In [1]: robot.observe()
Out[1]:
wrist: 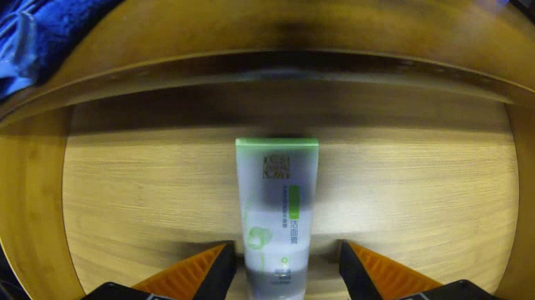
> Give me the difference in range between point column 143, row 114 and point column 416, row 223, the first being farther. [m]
0.038
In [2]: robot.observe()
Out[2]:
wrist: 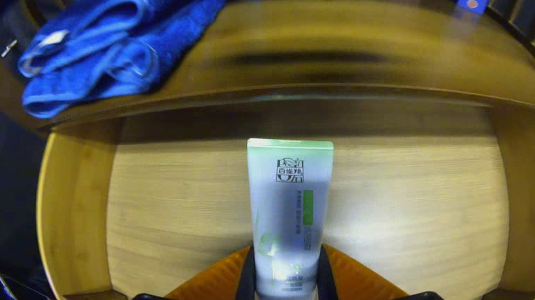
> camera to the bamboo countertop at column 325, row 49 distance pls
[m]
0.111
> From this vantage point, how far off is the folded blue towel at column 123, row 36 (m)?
0.096
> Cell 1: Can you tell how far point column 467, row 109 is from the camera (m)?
0.147
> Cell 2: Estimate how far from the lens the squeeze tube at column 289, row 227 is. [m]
0.105
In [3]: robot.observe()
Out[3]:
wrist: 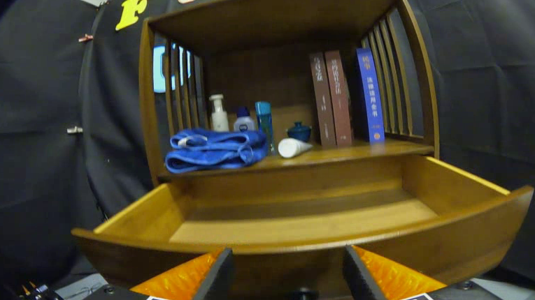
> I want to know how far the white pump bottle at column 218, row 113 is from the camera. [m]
0.605
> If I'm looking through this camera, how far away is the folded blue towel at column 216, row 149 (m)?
0.407
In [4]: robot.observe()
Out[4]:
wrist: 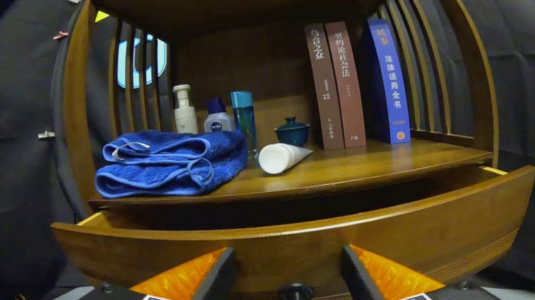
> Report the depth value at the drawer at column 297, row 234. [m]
0.136
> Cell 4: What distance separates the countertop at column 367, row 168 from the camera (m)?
0.233
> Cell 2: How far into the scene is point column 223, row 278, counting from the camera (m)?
0.094
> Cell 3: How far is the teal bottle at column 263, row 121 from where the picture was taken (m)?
0.592
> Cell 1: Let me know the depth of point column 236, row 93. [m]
0.167
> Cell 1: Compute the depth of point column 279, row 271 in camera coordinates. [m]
0.118
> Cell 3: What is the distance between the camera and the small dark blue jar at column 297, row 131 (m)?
0.594
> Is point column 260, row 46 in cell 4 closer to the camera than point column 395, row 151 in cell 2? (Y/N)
N.
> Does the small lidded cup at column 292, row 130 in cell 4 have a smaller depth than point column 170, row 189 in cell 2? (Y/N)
N.
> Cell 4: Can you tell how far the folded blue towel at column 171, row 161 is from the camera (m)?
0.233
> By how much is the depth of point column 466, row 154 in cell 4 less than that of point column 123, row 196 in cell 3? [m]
0.943
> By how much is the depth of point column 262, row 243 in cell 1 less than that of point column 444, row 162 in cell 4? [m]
0.076
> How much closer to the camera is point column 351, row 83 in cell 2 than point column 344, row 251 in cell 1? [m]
0.033
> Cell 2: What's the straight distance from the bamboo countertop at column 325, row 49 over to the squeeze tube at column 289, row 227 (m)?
0.109
